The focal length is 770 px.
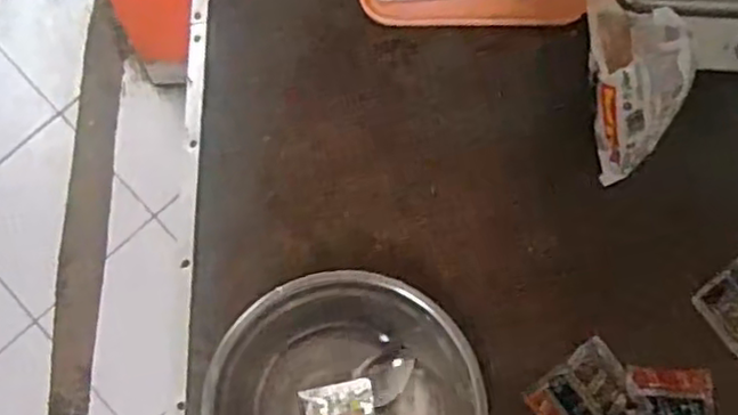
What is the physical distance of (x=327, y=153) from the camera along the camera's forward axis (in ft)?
2.312

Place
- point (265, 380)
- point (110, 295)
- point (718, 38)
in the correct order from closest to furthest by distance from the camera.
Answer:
point (265, 380), point (718, 38), point (110, 295)

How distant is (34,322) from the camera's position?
1456mm

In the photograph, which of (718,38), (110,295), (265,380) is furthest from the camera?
(110,295)

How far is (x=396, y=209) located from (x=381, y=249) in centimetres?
3.9

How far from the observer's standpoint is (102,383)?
4.740 ft

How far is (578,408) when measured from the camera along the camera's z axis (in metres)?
0.663

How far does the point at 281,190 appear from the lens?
69.4cm

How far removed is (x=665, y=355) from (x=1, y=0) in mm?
1541

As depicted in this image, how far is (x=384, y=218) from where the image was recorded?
694 mm

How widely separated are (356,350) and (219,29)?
329mm

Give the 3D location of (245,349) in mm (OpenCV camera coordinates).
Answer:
(-97, 112, 602)

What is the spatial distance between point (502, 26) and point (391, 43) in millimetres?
110

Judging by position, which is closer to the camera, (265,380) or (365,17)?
(265,380)

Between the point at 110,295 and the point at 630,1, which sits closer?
the point at 630,1

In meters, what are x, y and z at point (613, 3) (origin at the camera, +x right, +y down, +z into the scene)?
(0.198, -0.166, 0.648)

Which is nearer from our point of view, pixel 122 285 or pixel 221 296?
pixel 221 296

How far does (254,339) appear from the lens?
60.5 centimetres

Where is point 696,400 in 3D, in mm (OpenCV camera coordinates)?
(277, 164, 669)

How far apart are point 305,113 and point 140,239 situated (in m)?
0.922

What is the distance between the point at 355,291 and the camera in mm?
625

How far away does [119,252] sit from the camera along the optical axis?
4.957ft

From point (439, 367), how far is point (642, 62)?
0.295 metres
